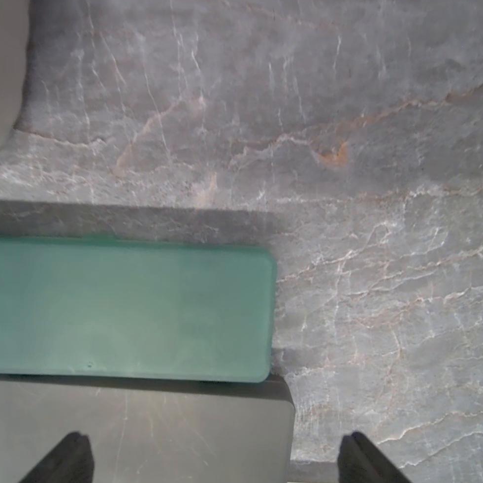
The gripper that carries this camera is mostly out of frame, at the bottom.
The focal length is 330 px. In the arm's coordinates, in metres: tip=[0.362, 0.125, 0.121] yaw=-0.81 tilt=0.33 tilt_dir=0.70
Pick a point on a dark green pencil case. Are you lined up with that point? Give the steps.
Dark green pencil case: at (90, 311)
Going straight down, the gripper lands at: (208, 349)
Error right in the image ≈ -0.061 m
Error up in the image ≈ 0.019 m
Image right, in the arm's axes = (cos(yaw), sin(yaw)) = (cos(-0.81), sin(-0.81)) = (0.689, -0.724)
Image up, in the arm's axes = (-sin(yaw), cos(yaw)) = (0.724, 0.689)
Move = error right × image right + error up × image up = -0.061 × (0.689, -0.724) + 0.019 × (0.724, 0.689) = (-0.028, 0.057) m
Target = tip + move = (0.362, 0.125) + (-0.028, 0.057) = (0.334, 0.182) m
Length of the move = √((-0.028)² + 0.057²) = 0.064 m
Lined up (within 0.02 m)? 0.064 ≥ 0.02, so no
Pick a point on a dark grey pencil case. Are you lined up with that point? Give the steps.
Dark grey pencil case: at (186, 428)
Going straight down, the gripper lands at: (208, 349)
Error right in the image ≈ -0.012 m
Error up in the image ≈ -0.043 m
Image right, in the arm's axes = (cos(yaw), sin(yaw)) = (cos(-0.81), sin(-0.81)) = (0.689, -0.724)
Image up, in the arm's axes = (-sin(yaw), cos(yaw)) = (0.724, 0.689)
Move = error right × image right + error up × image up = -0.012 × (0.689, -0.724) + (-0.043) × (0.724, 0.689) = (-0.039, -0.021) m
Target = tip + move = (0.362, 0.125) + (-0.039, -0.021) = (0.323, 0.104) m
Length of the move = √((-0.039)² + (-0.021)²) = 0.044 m
Lined up (within 0.02 m)? 0.044 ≥ 0.02, so no
